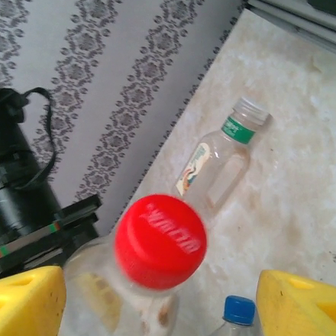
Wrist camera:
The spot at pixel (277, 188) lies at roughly 13 inches from the camera.
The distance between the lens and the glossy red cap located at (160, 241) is 4 inches.
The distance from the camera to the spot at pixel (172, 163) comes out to 23 inches.
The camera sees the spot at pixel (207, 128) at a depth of 20 inches.
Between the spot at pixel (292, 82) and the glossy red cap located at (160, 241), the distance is 13 inches.
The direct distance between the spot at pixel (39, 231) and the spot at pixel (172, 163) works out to 15 inches.
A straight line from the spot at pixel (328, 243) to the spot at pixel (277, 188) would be 3 inches long.
